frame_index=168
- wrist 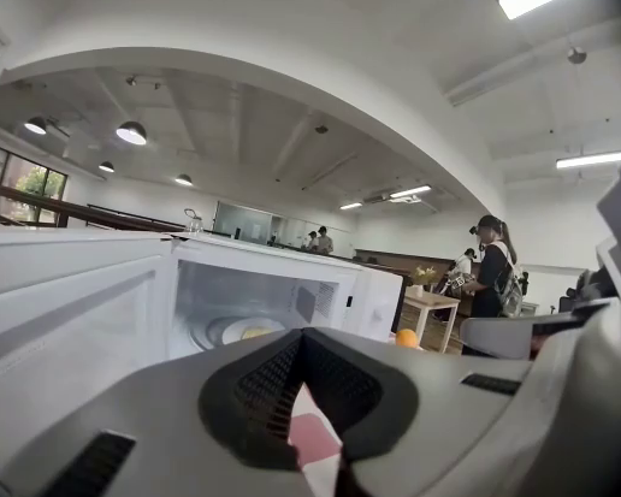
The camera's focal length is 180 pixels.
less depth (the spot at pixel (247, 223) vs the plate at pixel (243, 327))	the plate at pixel (243, 327)
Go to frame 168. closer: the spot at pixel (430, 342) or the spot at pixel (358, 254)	the spot at pixel (430, 342)
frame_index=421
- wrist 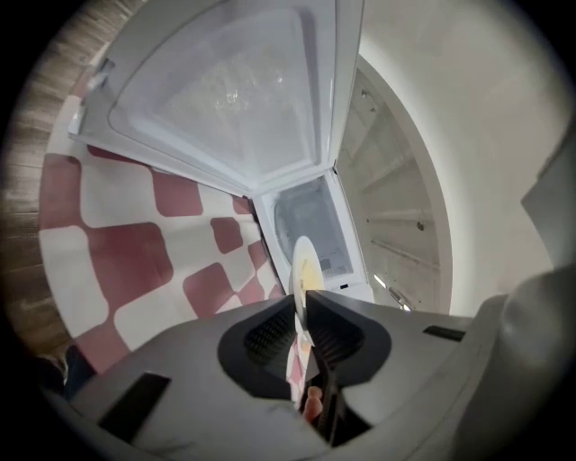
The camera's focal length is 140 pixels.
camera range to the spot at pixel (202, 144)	0.4 ft
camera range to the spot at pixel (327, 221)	1.9 ft
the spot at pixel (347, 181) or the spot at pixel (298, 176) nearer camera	the spot at pixel (298, 176)
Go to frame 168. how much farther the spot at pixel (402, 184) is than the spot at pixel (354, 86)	9.5 ft
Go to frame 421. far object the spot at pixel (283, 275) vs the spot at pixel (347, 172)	the spot at pixel (347, 172)
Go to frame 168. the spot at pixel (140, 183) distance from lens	11.5 ft
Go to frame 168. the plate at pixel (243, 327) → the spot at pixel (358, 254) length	16.2 ft
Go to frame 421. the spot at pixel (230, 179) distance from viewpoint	0.7 ft
